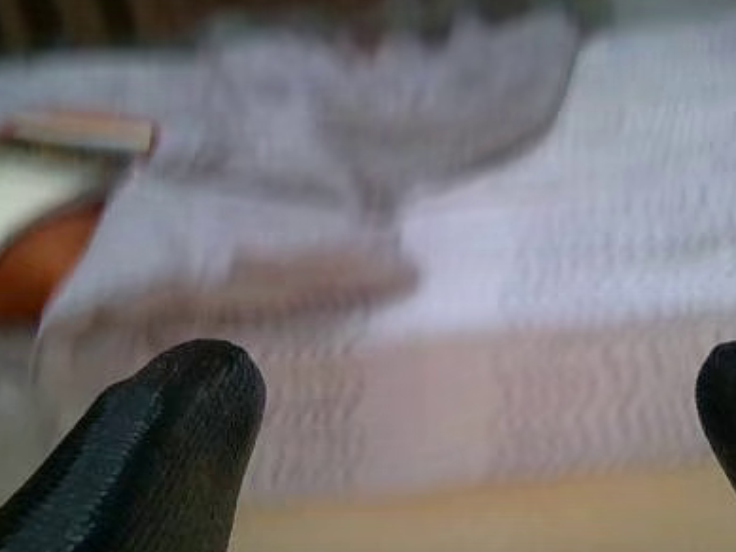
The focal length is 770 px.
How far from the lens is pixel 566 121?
1.051m

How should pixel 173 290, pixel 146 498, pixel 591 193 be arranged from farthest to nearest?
pixel 591 193
pixel 173 290
pixel 146 498

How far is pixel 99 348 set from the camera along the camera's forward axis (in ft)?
2.222

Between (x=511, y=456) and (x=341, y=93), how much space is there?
0.729 metres

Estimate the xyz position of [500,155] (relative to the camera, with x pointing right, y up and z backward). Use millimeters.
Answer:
(169, 151, -971)

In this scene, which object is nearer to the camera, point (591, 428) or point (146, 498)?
point (146, 498)

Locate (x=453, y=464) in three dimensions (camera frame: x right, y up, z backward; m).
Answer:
(0.085, -0.187, -0.747)

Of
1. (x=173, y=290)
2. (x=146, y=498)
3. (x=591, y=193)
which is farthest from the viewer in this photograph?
(x=591, y=193)

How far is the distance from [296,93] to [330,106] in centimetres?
42.2

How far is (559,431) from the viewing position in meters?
0.715

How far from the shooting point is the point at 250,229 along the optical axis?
0.730 m

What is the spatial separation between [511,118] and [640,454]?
483mm

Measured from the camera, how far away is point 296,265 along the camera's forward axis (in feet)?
2.318

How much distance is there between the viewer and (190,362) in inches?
3.63

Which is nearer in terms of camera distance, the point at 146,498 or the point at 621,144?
the point at 146,498

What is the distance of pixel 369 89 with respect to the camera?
125.8cm

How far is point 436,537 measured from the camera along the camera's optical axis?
800mm

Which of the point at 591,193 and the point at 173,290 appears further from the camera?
the point at 591,193

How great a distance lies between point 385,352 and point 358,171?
0.778 ft

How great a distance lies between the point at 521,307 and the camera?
699 mm

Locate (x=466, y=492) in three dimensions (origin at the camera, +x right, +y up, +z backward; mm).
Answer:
(100, -219, -760)

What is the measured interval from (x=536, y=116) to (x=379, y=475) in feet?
1.808

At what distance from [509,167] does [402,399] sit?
1.195 ft
